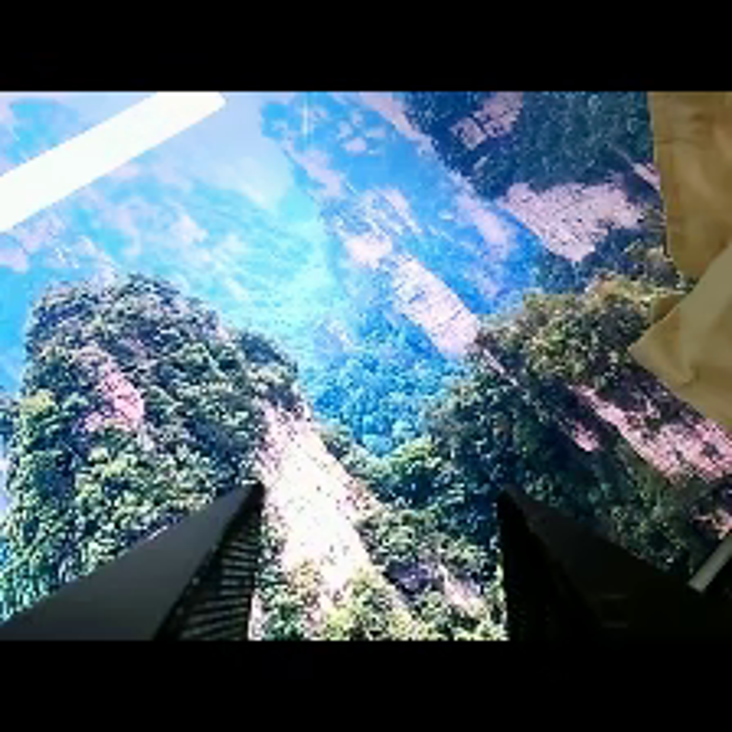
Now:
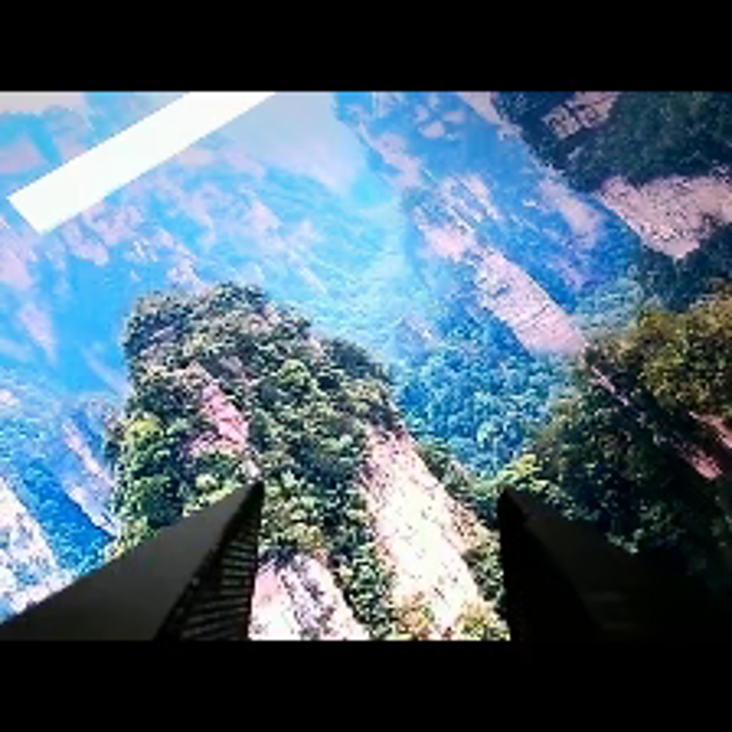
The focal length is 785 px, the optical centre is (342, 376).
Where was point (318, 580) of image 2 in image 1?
hidden
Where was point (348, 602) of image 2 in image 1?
hidden
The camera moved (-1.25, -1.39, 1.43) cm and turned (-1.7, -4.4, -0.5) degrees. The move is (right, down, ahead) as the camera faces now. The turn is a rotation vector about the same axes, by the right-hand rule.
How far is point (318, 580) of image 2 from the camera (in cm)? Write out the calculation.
Same point in image 1: hidden, so can't triangulate
Estimated depth ≈ 17.5 cm
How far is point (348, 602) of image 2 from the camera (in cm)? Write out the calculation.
Same point in image 1: hidden, so can't triangulate
Estimated depth ≈ 17.3 cm
